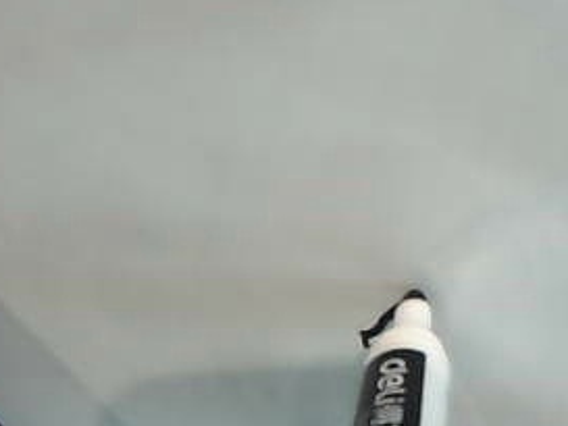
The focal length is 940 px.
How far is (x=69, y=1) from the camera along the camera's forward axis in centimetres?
23.2

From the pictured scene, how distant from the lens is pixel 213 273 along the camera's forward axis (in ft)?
0.79

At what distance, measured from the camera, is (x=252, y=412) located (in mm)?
258

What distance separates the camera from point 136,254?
0.869ft

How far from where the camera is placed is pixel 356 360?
0.698ft

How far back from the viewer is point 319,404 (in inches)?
9.13

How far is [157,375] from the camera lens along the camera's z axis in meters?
0.29
